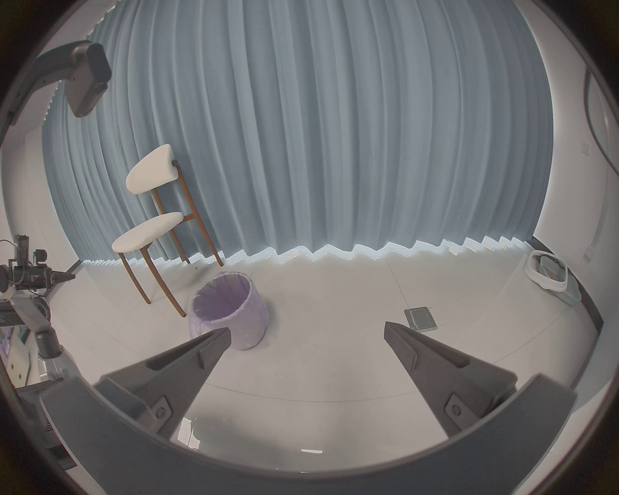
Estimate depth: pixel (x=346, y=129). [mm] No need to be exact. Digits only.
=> 680
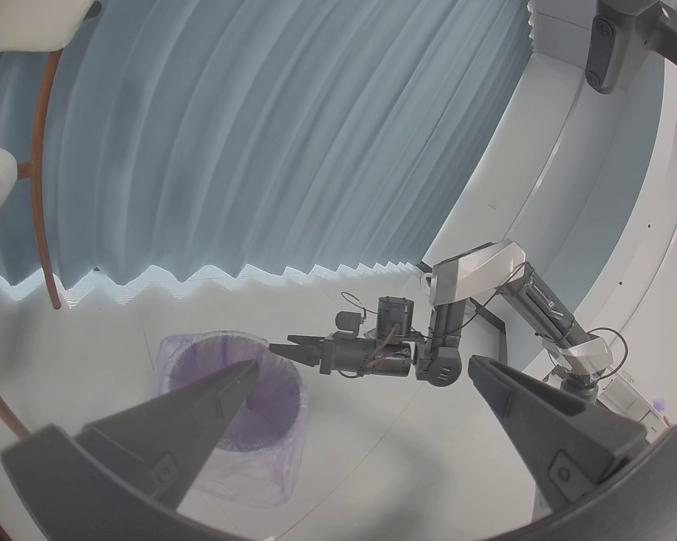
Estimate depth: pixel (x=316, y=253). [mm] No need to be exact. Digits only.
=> 1153
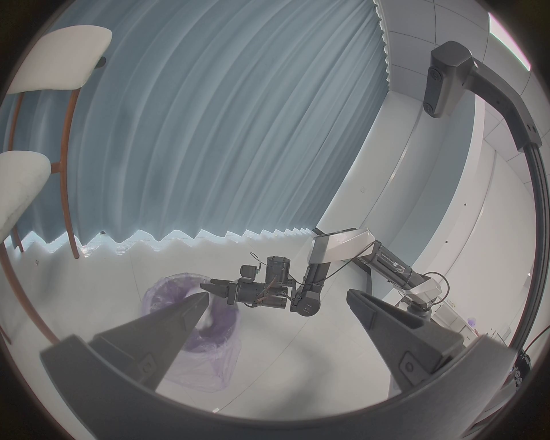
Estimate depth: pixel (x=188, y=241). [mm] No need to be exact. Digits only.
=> 815
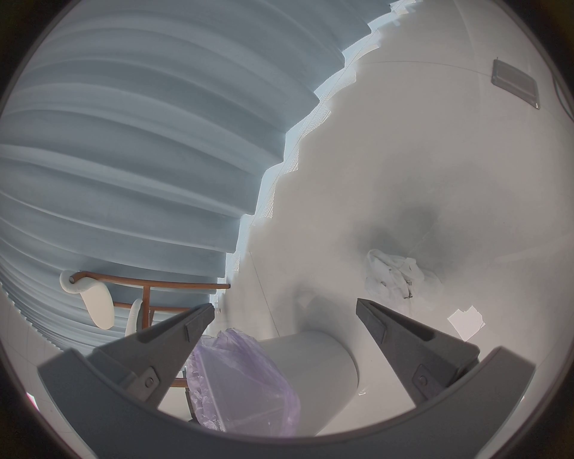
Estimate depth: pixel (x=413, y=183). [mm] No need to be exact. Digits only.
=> 205
